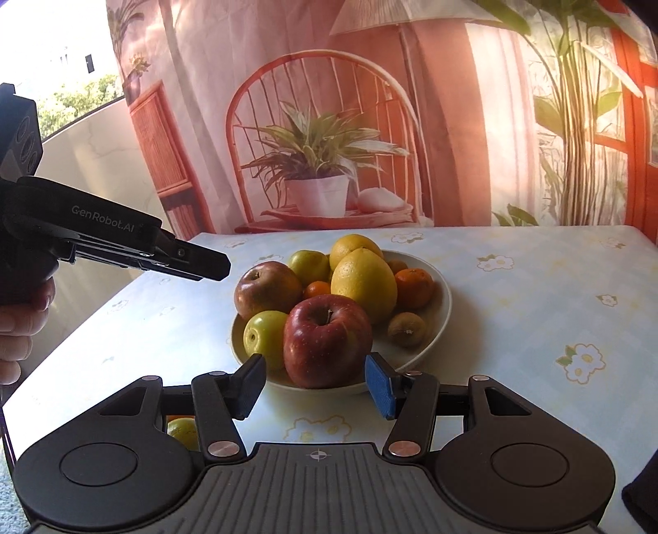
Dragging the white plate located at 435,314 to the right in the image: away from the centre or toward the centre?
1. toward the centre
2. away from the centre
-> 2.
Compared with the spot now at the image centre, does the white plate located at 435,314 slip out of the picture earlier or later when the camera turns left?
1. later
2. earlier
-> 2.
